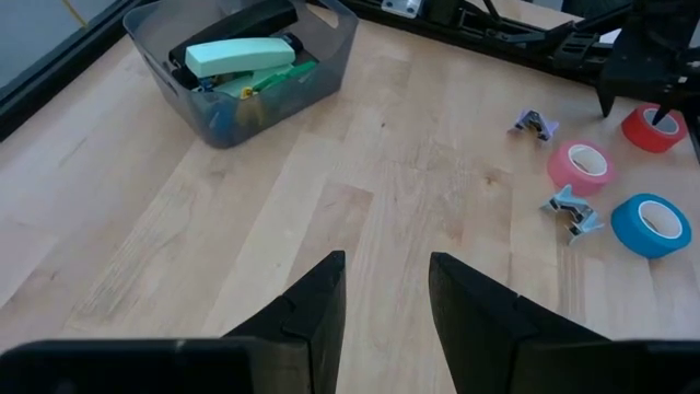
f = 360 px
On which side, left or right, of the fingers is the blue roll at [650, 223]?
My answer: right.
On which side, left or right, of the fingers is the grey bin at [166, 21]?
My answer: left.
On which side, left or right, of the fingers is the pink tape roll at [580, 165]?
My answer: right.
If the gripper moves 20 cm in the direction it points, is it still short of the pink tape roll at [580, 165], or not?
yes
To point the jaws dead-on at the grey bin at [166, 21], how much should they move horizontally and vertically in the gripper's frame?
In the tool frame, pointing the fingers straight at the grey bin at [166, 21] calls for a shift of 19.9 cm left and 10.5 cm up.
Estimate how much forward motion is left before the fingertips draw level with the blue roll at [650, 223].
That'd be 21.9 cm.
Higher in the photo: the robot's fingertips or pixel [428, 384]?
In the photo, the robot's fingertips appear higher than pixel [428, 384].
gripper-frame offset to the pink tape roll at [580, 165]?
It's 23.3 cm right, 3.8 cm down and 27.2 cm forward in the gripper's frame.
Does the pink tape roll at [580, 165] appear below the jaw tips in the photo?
No.
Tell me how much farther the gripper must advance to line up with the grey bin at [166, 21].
Approximately 29.8 cm.
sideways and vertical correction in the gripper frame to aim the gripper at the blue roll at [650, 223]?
The alignment correction needed for the blue roll at [650, 223] in the gripper's frame is 28.0 cm right and 8.3 cm down.
